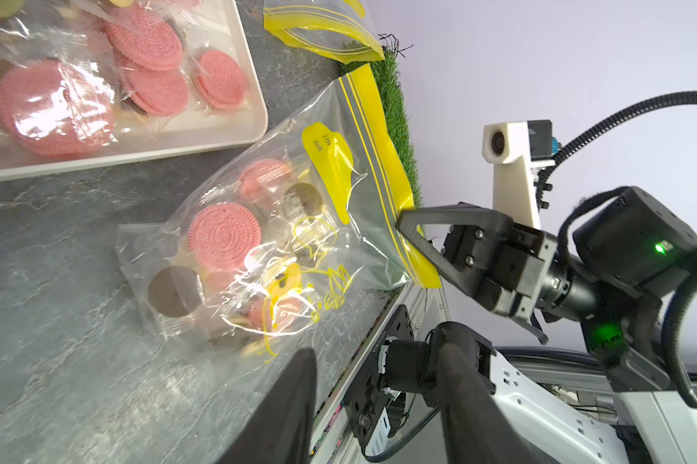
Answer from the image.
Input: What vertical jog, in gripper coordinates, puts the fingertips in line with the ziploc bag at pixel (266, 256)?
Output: Down 2.4 cm.
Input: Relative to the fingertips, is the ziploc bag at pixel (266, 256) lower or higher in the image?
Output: Higher.
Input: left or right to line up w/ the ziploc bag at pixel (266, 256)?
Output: Left.
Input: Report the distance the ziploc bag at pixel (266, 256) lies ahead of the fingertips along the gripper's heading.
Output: 8.3 cm.
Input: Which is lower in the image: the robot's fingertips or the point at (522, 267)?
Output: The robot's fingertips.
